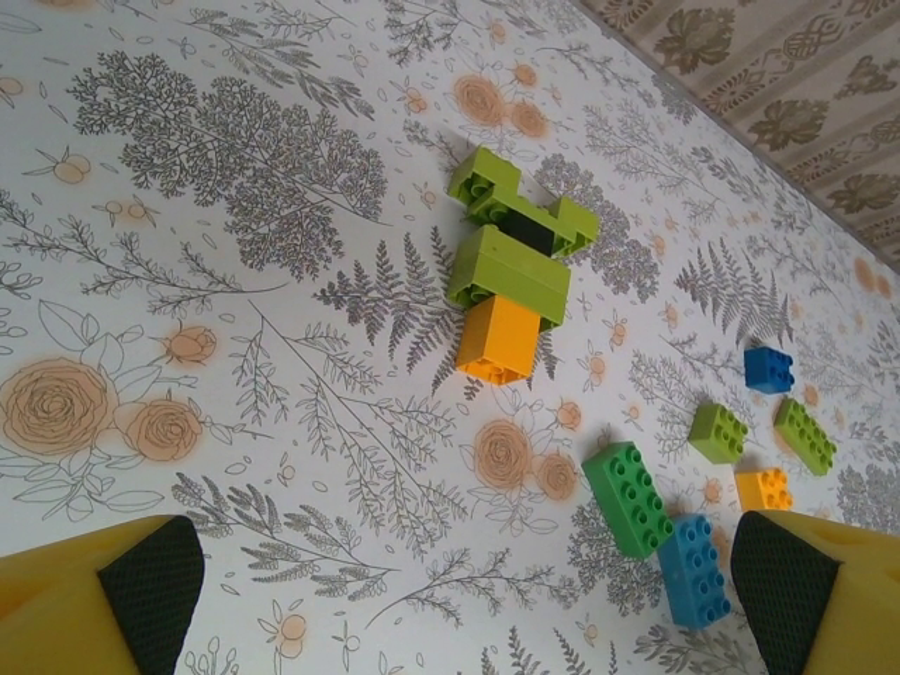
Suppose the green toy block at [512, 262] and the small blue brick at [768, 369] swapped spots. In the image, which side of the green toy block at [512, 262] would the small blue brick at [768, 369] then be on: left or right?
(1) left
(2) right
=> (1) left
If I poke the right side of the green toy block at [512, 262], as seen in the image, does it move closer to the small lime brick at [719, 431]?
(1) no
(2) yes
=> (1) no
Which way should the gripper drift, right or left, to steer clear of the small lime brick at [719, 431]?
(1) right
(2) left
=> (2) left
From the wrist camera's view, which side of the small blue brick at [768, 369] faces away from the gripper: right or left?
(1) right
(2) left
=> (1) right
